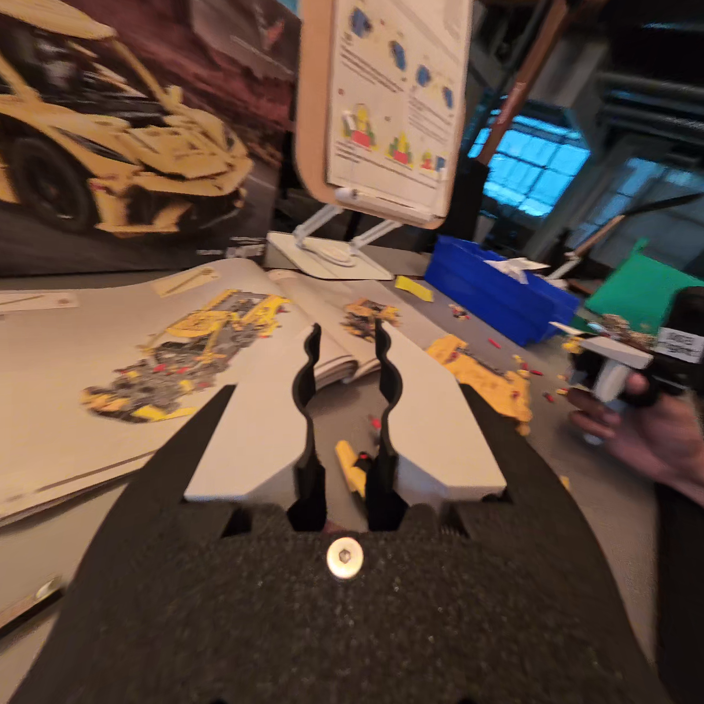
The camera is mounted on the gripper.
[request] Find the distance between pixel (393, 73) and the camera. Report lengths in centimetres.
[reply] 40.3 cm.
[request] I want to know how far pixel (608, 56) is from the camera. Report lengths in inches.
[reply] 155.2 in.
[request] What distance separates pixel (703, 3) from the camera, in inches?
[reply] 87.8 in.
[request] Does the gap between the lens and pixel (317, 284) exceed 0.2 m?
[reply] Yes.
